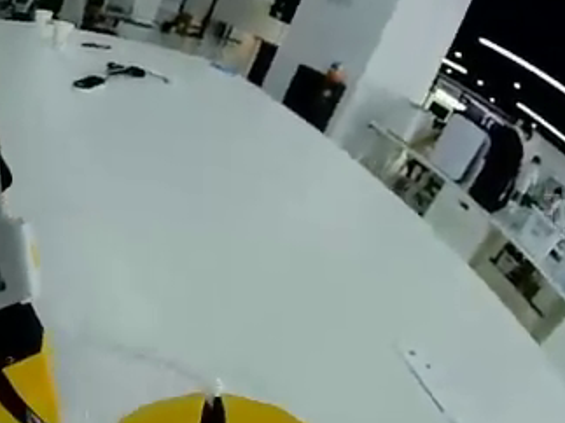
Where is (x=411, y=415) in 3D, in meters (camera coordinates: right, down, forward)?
(0.172, 0.246, 0.388)

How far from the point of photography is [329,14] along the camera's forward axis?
2.681 m

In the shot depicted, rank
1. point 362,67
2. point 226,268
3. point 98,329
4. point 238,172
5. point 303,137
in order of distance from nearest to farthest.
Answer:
1. point 98,329
2. point 226,268
3. point 238,172
4. point 303,137
5. point 362,67

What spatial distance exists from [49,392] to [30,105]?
62.1 centimetres

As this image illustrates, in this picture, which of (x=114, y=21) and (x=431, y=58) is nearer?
(x=431, y=58)

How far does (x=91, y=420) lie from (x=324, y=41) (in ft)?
9.749

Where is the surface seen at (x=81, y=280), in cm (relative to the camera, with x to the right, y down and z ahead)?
(-19.5, 6.9, 31.9)

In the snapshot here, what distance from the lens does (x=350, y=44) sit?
256.3cm

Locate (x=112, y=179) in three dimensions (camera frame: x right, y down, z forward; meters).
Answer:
(-0.242, -0.048, 0.488)

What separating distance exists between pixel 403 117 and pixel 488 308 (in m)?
2.001

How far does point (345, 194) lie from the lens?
917mm

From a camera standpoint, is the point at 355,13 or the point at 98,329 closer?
the point at 98,329

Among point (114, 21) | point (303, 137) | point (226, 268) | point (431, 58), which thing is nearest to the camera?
point (226, 268)

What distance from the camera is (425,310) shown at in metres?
0.627

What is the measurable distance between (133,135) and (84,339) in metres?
0.461

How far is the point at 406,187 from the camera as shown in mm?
4295

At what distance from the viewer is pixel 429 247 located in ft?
3.042

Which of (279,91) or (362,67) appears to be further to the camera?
(279,91)

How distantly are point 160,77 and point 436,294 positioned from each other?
97.8cm

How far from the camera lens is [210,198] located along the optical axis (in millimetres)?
578

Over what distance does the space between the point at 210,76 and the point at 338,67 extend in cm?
147.0

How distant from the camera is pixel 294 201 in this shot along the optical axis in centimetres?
72.5

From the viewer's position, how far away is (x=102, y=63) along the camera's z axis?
95.3cm
